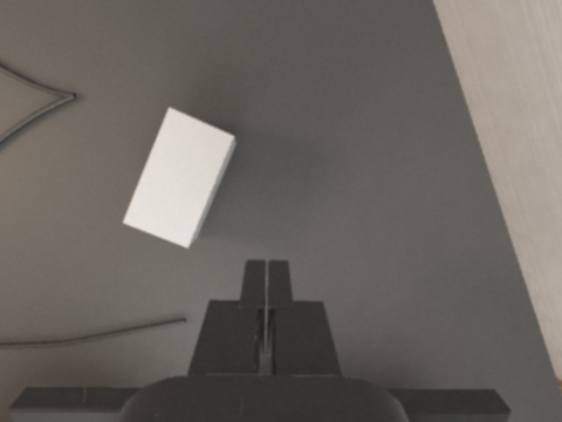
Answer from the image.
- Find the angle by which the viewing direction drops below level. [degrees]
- About 81°
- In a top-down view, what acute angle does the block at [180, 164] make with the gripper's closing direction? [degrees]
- About 68°
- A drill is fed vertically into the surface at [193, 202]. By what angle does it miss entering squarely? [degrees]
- About 0°
